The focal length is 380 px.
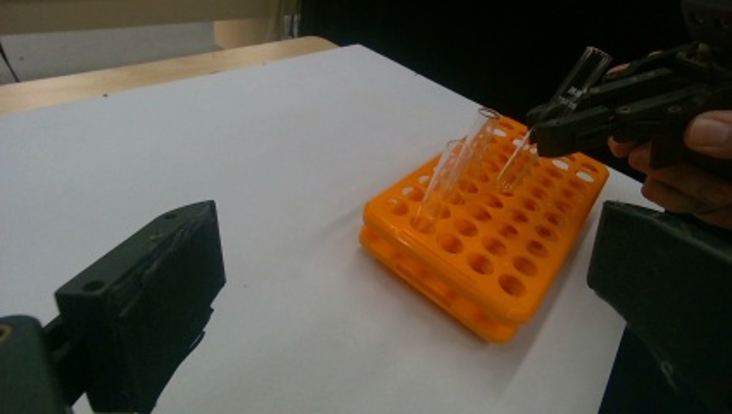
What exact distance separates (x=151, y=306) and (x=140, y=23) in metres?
1.750

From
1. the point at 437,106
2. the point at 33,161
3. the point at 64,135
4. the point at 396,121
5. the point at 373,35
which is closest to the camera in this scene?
the point at 33,161

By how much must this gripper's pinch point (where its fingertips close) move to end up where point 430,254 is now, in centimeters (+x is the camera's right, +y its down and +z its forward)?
(3.1, 2.8, 12.4)

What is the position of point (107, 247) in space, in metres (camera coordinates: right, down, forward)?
(-0.174, 0.027, 0.251)

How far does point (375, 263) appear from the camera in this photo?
28.5 centimetres

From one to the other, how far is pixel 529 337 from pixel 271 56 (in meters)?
0.530

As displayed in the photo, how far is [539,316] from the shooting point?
27.6cm

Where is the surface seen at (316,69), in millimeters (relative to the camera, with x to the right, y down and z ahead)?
(-69, -193, 525)

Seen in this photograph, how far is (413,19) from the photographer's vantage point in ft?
4.153

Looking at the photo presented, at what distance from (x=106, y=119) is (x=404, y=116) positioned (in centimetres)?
32.0

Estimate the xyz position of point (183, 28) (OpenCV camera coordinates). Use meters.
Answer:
(-1.119, -1.101, 2.290)

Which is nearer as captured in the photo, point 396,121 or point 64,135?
point 64,135

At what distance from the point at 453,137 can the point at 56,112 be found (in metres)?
0.409

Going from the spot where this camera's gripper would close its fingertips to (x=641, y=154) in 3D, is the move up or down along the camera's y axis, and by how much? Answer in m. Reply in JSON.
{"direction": "up", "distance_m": 0.036}

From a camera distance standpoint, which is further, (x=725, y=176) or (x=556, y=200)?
(x=556, y=200)

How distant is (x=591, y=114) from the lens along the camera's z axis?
0.714ft

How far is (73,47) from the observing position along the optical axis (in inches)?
73.38

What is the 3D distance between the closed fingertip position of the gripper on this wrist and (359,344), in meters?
0.149

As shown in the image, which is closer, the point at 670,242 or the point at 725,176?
the point at 670,242

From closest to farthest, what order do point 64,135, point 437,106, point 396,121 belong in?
1. point 64,135
2. point 396,121
3. point 437,106

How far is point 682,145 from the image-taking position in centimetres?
20.8

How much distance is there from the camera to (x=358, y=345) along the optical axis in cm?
23.3

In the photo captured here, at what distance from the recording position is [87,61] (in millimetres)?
1793

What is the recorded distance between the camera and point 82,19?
128.8 cm

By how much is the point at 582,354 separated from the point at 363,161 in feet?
0.809

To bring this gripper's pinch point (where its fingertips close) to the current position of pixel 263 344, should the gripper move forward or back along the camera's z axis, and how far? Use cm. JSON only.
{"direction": "forward", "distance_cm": 11.1}

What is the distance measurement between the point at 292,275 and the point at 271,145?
0.160m
